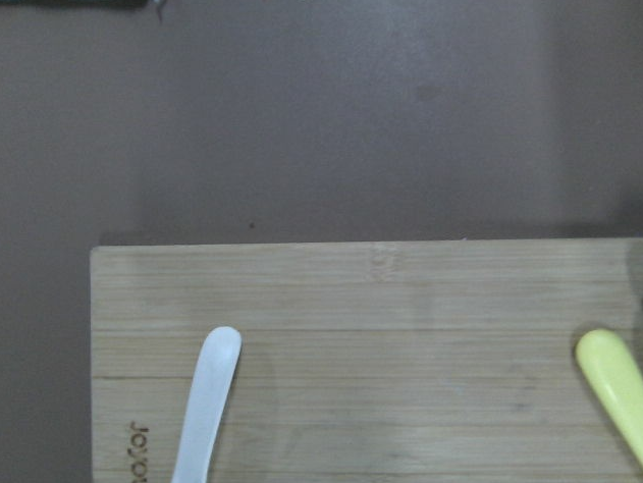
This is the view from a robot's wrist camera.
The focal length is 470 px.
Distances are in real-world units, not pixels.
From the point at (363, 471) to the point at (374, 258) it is 4.0 inches.
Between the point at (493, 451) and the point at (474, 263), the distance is 3.5 inches.
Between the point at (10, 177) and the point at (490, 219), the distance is 9.9 inches.
